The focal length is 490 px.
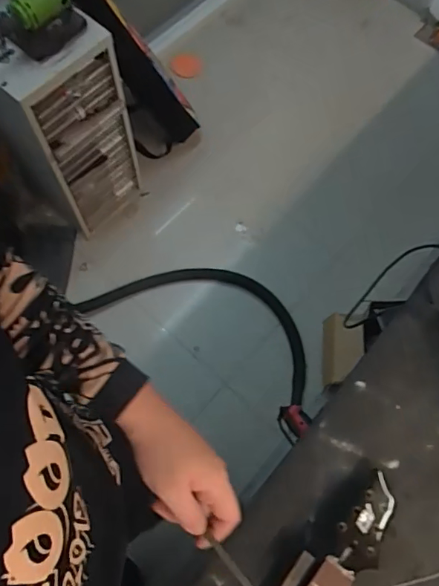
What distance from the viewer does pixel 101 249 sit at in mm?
1692

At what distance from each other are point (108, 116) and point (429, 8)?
171.7cm

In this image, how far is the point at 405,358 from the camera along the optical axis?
83.4 centimetres

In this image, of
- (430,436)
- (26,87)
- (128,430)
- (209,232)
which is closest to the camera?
(128,430)

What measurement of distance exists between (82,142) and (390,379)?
101.6cm

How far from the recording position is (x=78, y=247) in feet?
5.490

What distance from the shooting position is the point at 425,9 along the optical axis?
2.263m

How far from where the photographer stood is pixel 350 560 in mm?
680

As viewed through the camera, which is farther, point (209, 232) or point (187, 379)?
point (209, 232)

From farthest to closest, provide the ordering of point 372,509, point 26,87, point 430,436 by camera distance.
point 26,87, point 430,436, point 372,509

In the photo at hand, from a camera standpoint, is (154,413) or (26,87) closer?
(154,413)

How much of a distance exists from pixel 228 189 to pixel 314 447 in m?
1.160

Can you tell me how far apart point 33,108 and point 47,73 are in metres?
0.086

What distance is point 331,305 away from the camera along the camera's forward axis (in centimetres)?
160.8

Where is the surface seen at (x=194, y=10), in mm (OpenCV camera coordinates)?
(-112, -1239, 2120)

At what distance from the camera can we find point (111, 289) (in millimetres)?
1664

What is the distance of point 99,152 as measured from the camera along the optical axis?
1457 millimetres

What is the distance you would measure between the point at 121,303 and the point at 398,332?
1031 millimetres

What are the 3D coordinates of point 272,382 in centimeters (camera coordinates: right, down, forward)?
(16.5, 28.3, 155.2)

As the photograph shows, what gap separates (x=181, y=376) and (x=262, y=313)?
0.340 meters

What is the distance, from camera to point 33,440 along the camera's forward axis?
0.311 metres

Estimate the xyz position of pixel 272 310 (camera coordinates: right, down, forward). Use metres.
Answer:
(0.176, 0.056, 1.643)

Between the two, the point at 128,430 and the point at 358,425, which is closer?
the point at 128,430
